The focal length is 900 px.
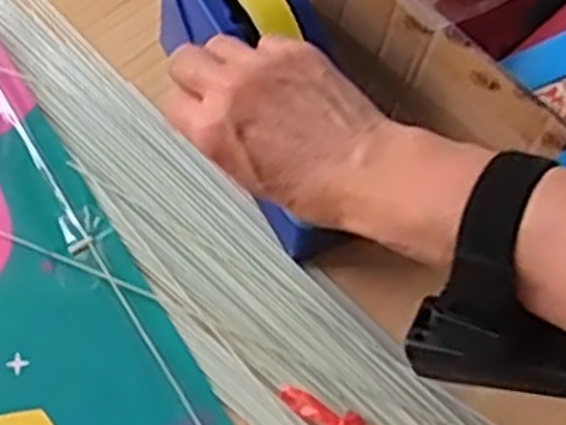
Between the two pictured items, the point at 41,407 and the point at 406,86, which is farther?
the point at 406,86

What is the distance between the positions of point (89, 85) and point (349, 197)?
11.78 inches

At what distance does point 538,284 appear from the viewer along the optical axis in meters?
0.350

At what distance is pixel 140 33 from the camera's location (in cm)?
66.1

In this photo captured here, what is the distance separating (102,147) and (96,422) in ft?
0.615

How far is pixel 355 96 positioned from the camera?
0.414 m

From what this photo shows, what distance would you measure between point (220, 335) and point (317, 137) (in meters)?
0.185

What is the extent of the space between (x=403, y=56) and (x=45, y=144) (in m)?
0.241

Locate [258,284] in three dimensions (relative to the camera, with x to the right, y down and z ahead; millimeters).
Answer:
(-16, 45, 561)

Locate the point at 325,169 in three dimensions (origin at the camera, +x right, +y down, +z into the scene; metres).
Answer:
(0.018, -0.019, 0.398)

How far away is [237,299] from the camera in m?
0.556

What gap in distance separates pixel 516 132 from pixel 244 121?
0.210m

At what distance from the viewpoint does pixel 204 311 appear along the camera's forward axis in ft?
1.801

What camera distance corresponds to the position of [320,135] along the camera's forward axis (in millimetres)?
401

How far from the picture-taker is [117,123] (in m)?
0.611

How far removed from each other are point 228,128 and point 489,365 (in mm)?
148

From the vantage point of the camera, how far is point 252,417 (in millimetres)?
521

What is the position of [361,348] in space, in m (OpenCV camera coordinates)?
(0.045, 0.080, 0.542)

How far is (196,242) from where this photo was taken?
0.573 meters
